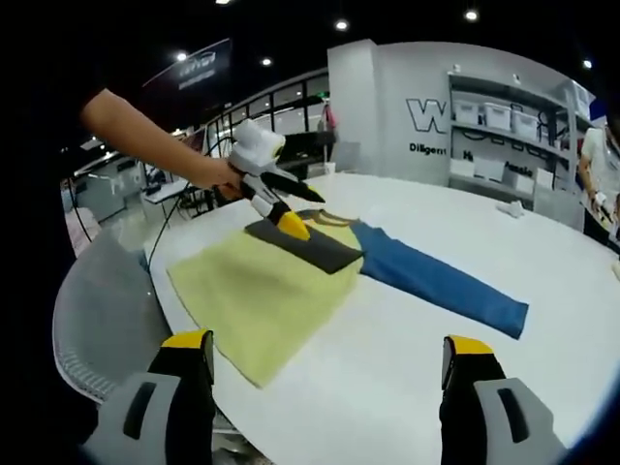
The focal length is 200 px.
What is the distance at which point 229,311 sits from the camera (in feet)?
0.894

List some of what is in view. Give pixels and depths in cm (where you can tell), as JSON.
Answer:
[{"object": "black panel", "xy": [310, 247], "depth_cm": 42.9}, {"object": "blue strip", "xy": [441, 280], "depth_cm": 30.0}, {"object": "white tabletop", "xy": [542, 261]}]

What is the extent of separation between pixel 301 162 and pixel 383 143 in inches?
45.08

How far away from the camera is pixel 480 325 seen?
20.4 cm

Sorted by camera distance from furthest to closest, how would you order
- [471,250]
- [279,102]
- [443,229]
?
[279,102] > [443,229] > [471,250]

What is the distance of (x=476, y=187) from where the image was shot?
6.298 feet

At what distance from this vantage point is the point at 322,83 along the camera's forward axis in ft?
9.882

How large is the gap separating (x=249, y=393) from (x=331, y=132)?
9.594ft

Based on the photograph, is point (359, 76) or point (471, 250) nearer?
point (471, 250)

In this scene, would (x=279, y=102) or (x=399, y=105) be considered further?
(x=279, y=102)

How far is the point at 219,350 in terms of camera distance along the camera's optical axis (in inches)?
8.27

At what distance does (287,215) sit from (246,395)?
0.226 meters

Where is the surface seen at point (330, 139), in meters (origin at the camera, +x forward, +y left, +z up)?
(2.586, -0.131, 1.407)

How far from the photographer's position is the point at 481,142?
169.4cm

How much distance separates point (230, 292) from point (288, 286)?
0.100m

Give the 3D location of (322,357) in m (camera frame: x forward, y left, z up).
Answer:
(0.206, -0.001, -0.131)

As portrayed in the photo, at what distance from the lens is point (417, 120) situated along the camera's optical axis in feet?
6.931

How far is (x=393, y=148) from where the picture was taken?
8.146ft
